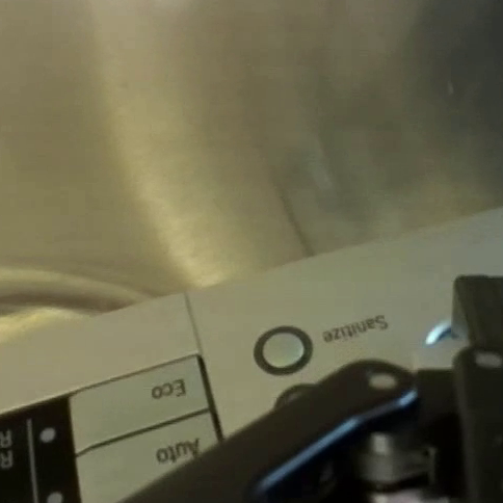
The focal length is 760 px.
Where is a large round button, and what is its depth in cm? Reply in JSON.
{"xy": [284, 349], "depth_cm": 17.6}
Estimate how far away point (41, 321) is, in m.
0.209
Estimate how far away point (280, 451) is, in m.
0.103
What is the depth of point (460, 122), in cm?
26.2
